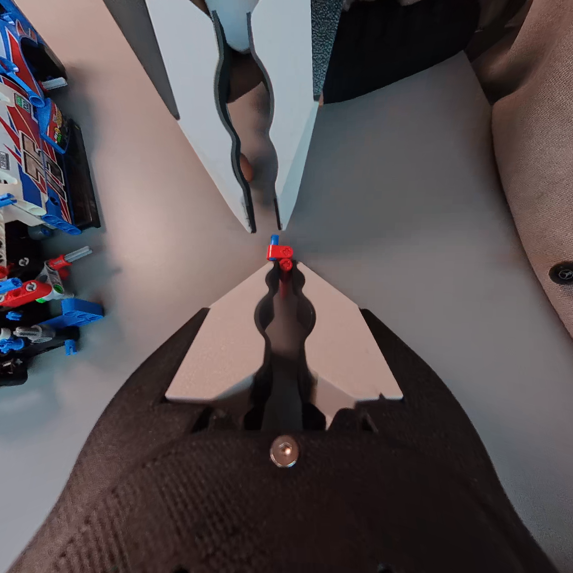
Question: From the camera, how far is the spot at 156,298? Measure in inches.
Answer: 6.0 in

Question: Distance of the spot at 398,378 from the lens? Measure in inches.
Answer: 2.7 in

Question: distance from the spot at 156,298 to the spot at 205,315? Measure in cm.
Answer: 7.9 cm

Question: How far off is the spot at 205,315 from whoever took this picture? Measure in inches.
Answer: 3.6 in

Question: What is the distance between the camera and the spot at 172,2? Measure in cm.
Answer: 9.5 cm

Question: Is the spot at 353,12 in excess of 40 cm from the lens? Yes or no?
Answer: no

